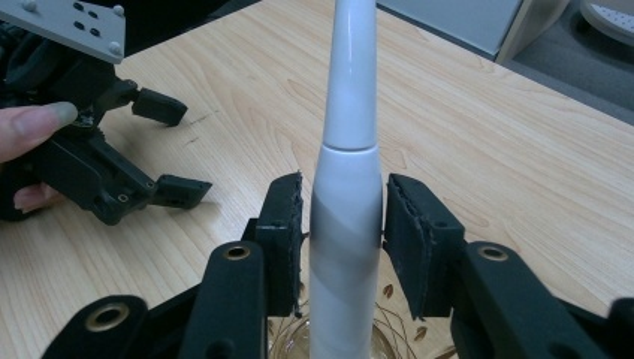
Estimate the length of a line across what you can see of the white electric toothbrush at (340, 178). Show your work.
Physical size ≈ 1.8 cm
Endpoints: (316, 177), (380, 181)
Apparent size = √((380 − 316)² + (181 − 177)²) = 64 px
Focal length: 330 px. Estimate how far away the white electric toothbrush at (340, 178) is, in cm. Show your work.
Depth = focal length × physical size / apparent size = 330 × 1.8 / 64 = 9.3 cm
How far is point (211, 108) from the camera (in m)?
0.311
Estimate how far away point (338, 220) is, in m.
0.090
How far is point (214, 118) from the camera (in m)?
0.302
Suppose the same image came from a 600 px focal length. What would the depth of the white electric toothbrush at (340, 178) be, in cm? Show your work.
Depth = focal length × physical size / apparent size = 600 × 1.8 / 64 = 16.9 cm
